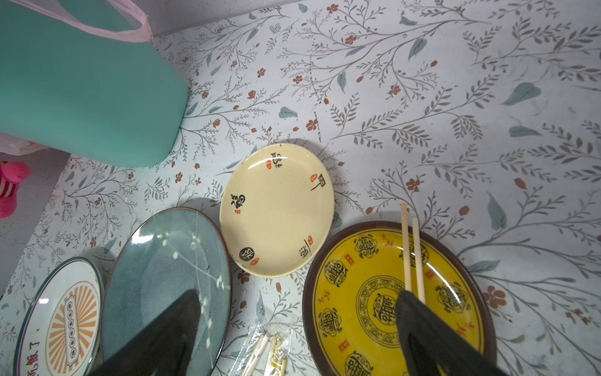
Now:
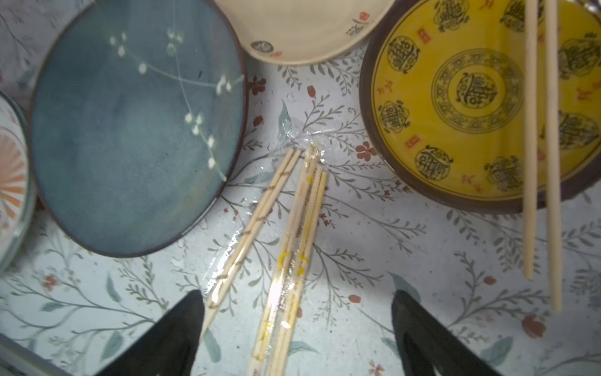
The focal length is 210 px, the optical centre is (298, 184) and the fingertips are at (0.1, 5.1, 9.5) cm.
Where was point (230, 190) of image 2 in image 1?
[221, 360]
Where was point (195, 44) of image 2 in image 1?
[207, 246]
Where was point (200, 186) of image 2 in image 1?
[199, 361]
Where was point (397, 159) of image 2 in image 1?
[329, 363]
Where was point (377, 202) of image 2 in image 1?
out of view
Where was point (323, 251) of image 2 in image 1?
out of view
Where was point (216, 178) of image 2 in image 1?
[209, 357]
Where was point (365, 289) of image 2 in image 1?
out of view
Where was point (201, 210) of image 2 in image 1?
out of view
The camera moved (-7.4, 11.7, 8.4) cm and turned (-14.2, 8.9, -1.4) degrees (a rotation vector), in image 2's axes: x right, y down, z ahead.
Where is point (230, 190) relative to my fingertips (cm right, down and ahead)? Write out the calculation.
Match in image 1: (221, 360)
Lens distortion: small, but non-square pixels can throw off triangulation
Estimated depth ~ 17.7 cm
Right of the camera = (x - centre x) * depth / focal length = (230 - 298) * 17.7 / 210 = -5.7 cm
Down from the camera = (y - centre y) * depth / focal length = (190 - 184) * 17.7 / 210 = 0.5 cm
Offset = (right, down, depth) - fingertips = (-5.7, 0.5, 17.7) - (0.1, 5.1, 9.5) = (-5.8, -4.6, 8.2) cm
Between the fingers? no
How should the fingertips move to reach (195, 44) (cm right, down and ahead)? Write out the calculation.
Match in image 1: (207, 246)
Lens distortion: small, but non-square pixels can throw off triangulation
Estimated depth ~ 17.8 cm
Right of the camera ~ -8.7 cm
Down from the camera ~ -11.0 cm
Offset = (right, down, depth) - fingertips = (-8.7, -11.0, 17.8) - (0.1, 5.1, 9.5) = (-8.8, -16.1, 8.3) cm
Between the fingers? no
